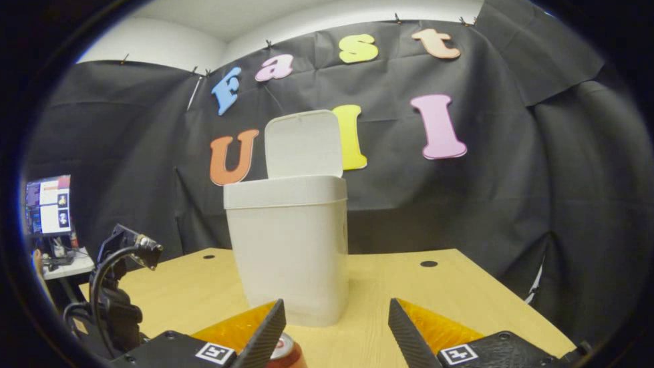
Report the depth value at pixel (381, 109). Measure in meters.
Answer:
0.788 meters
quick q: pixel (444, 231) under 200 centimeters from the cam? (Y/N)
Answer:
Y
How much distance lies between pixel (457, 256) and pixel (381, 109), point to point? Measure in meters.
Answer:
0.684 meters
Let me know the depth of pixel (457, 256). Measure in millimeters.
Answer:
569 millimeters
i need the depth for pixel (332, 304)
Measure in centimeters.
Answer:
31.6 centimeters
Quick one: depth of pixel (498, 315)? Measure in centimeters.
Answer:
21.5 centimeters
